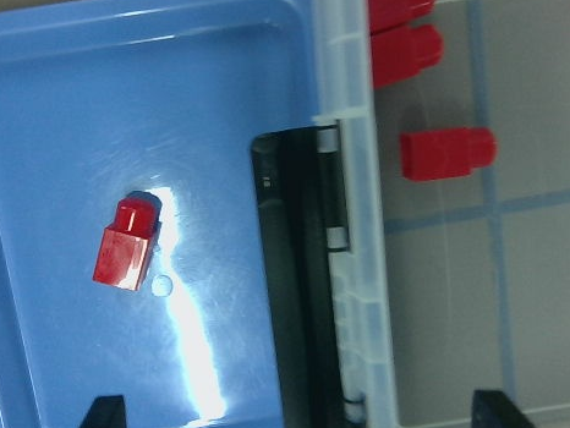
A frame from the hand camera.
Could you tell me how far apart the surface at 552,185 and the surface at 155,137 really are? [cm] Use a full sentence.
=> In the real scene, the surface at 552,185 and the surface at 155,137 are separated by 28.1 centimetres, point to point.
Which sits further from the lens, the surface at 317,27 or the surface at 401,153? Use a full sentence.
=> Out of the surface at 401,153 and the surface at 317,27, the one further from the camera is the surface at 401,153.
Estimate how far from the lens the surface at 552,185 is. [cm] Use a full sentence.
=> The surface at 552,185 has a depth from the camera of 41.4 centimetres.
